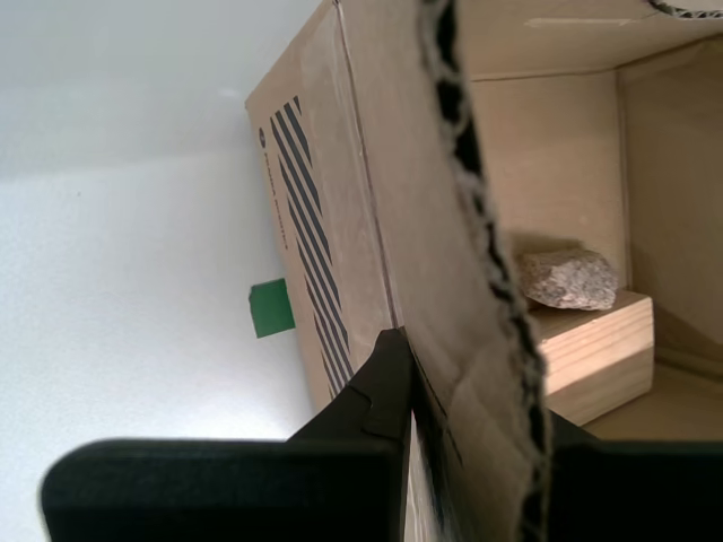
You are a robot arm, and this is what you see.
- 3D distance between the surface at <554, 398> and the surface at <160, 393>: 20.1 cm.
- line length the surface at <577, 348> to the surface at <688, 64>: 16.6 cm.
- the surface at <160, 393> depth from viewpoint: 20.3 cm.
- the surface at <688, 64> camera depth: 23.8 cm.
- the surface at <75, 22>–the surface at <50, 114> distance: 3.7 cm.
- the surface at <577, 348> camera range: 24.1 cm.
